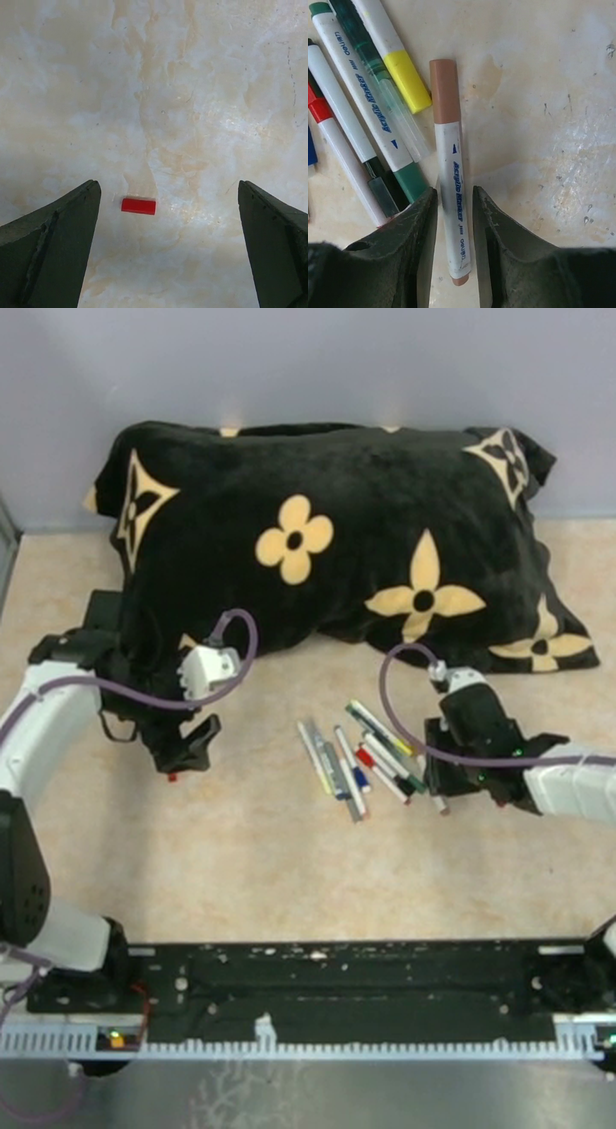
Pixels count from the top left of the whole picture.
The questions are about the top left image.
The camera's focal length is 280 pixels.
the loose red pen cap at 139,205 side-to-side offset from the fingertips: Left: 2.6 centimeters.
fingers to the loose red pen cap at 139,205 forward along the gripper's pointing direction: 4.4 centimeters.
